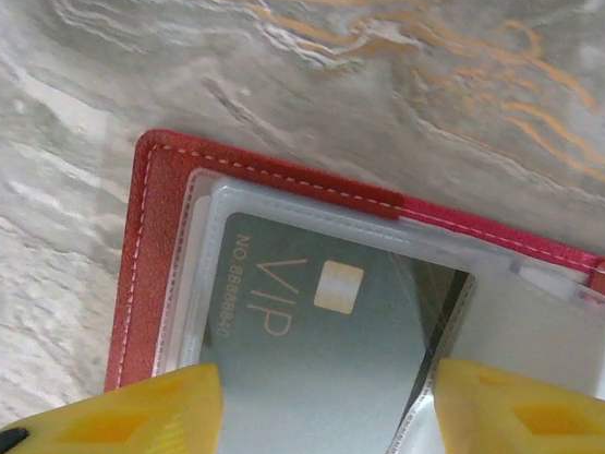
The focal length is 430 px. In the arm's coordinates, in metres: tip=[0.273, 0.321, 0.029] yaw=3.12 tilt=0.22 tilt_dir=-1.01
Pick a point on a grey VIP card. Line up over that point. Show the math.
Grey VIP card: pixel (326, 324)
Spot straight below the gripper: (329, 376)
Gap right in the picture ≈ 0.000 m
Gap up in the picture ≈ 0.013 m
Picture right, in the arm's axes = (cos(yaw), sin(yaw)) = (cos(3.12), sin(3.12)) = (-1.000, 0.022)
Picture up, in the arm's axes = (-sin(yaw), cos(yaw)) = (-0.022, -1.000)
Move = gap right × picture right + gap up × picture up = 0.000 × (-1.000, 0.022) + 0.013 × (-0.022, -1.000) = (0.000, -0.013) m
Target = tip + move = (0.273, 0.321) + (0.000, -0.013) = (0.273, 0.308) m
Distance to move = √(0.000² + (-0.013)²) = 0.013 m
Already lined up (within 0.02 m)? 0.013 < 0.02, so yes
